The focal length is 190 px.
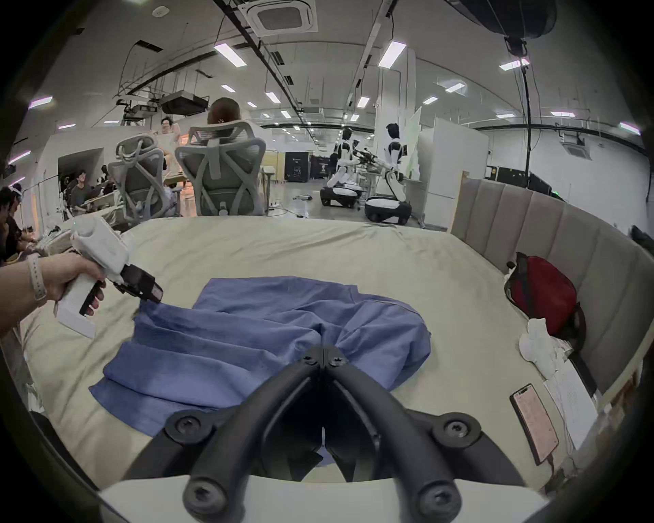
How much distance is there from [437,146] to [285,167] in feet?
20.10

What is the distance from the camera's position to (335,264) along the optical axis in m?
0.56

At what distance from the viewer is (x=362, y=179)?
148.24 inches

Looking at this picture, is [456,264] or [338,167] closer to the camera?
[456,264]

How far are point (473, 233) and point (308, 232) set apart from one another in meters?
0.79

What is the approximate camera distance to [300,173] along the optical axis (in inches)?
281.65

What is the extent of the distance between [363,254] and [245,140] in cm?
83.7

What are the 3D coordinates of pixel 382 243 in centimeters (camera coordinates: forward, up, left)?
(73.7, 7.1, -21.6)

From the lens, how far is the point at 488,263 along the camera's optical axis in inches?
25.30

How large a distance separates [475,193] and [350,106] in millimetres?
7856

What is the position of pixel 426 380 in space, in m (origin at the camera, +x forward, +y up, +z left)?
(0.239, -0.185, -0.155)

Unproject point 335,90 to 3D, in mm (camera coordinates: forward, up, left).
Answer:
(5762, 6845, -325)

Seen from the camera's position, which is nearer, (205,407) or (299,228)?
(205,407)

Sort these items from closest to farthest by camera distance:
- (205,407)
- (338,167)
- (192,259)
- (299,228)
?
(205,407)
(192,259)
(299,228)
(338,167)

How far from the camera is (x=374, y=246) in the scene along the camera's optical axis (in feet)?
2.30

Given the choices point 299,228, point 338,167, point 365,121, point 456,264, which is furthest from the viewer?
point 365,121

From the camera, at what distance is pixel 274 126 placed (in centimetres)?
646.5

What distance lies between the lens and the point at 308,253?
2.001ft

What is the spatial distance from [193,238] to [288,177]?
7.35 m

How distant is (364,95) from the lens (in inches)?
200.30

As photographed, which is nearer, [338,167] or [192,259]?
[192,259]

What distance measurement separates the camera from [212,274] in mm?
460

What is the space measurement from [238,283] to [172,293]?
17.8 centimetres
